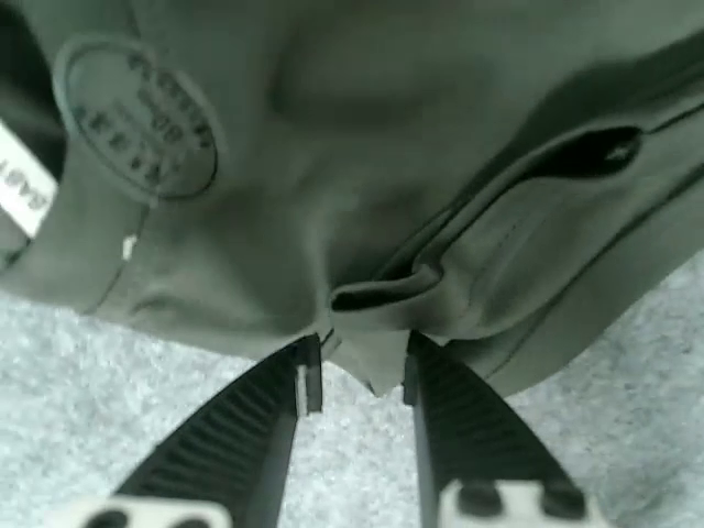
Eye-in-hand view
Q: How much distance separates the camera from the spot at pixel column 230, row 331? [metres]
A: 0.129 metres.
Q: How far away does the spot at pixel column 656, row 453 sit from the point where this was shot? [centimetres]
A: 20.2 centimetres.
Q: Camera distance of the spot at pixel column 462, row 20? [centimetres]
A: 11.5 centimetres.
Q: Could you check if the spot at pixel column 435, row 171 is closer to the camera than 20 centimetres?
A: Yes.
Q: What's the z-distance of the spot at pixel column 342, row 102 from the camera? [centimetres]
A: 11.2 centimetres.
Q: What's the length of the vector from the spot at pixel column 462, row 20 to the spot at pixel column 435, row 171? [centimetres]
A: 3.4 centimetres.
